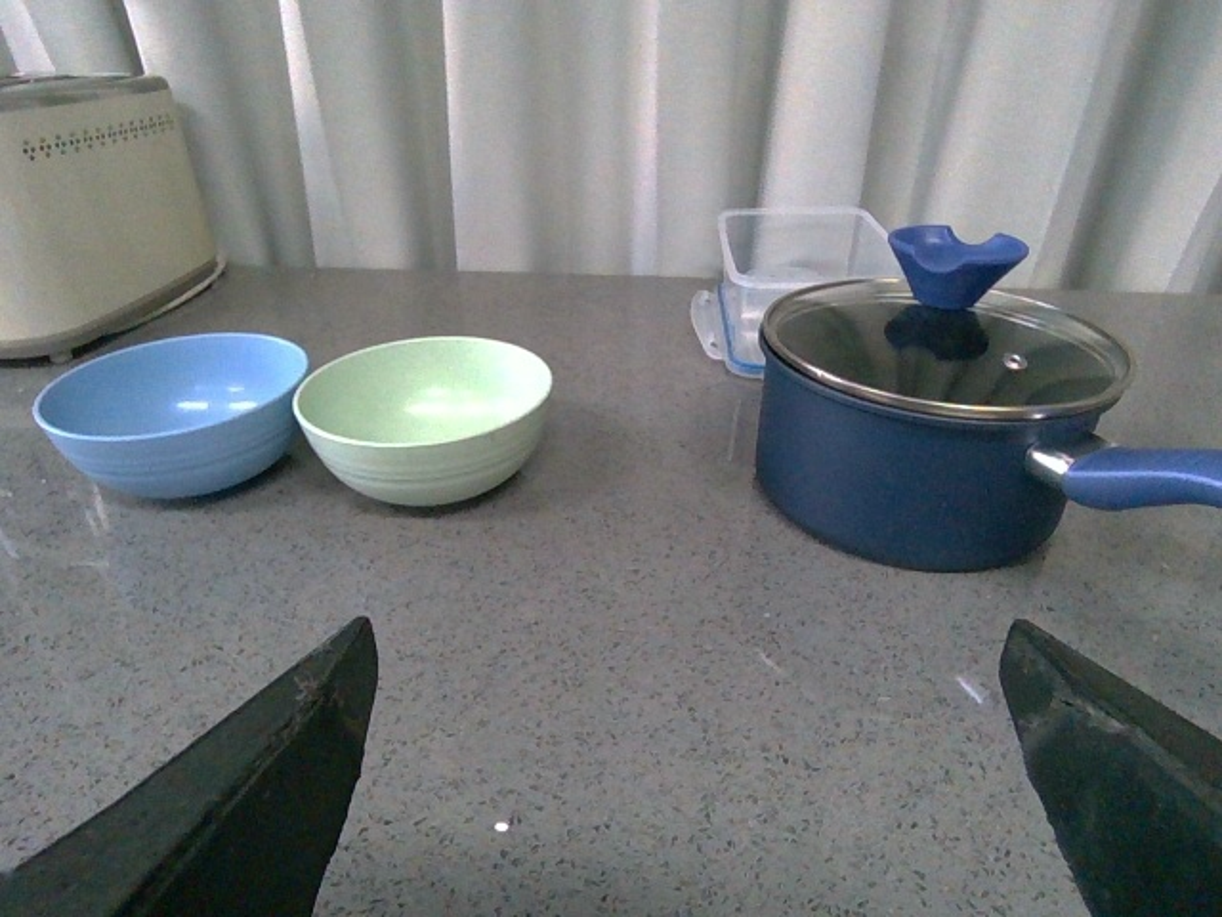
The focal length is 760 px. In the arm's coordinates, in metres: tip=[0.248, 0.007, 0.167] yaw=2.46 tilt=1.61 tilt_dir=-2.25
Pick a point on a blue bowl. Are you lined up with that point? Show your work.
Blue bowl: at (167, 444)
Where the gripper would land if lowered straight down: below the picture
Error right in the picture ≈ -0.225 m
Error up in the picture ≈ 0.246 m
Picture right, in the arm's axes = (cos(yaw), sin(yaw)) = (cos(2.46), sin(2.46)) = (-0.777, 0.630)
Picture up, in the arm's axes = (-sin(yaw), cos(yaw)) = (-0.630, -0.777)
Move = error right × picture right + error up × picture up = -0.225 × (-0.777, 0.630) + 0.246 × (-0.630, -0.777) = (0.020, -0.333) m
Goal = tip + move = (0.248, 0.007) + (0.020, -0.333) = (0.268, -0.326) m
Length of the move = √(0.020² + (-0.333)²) = 0.334 m
Lined up (within 0.02 m)? 0.334 ≥ 0.02, so no
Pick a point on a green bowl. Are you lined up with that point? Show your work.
Green bowl: at (422, 421)
Where the gripper would land if lowered straight down: below the picture
Error right in the picture ≈ -0.127 m
Error up in the picture ≈ 0.341 m
Picture right, in the arm's axes = (cos(yaw), sin(yaw)) = (cos(2.46), sin(2.46)) = (-0.777, 0.630)
Picture up, in the arm's axes = (-sin(yaw), cos(yaw)) = (-0.630, -0.777)
Move = error right × picture right + error up × picture up = -0.127 × (-0.777, 0.630) + 0.341 × (-0.630, -0.777) = (-0.116, -0.345) m
Goal = tip + move = (0.248, 0.007) + (-0.116, -0.345) = (0.132, -0.338) m
Length of the move = √((-0.116)² + (-0.345)²) = 0.364 m
Lined up (within 0.02 m)? 0.364 ≥ 0.02, so no
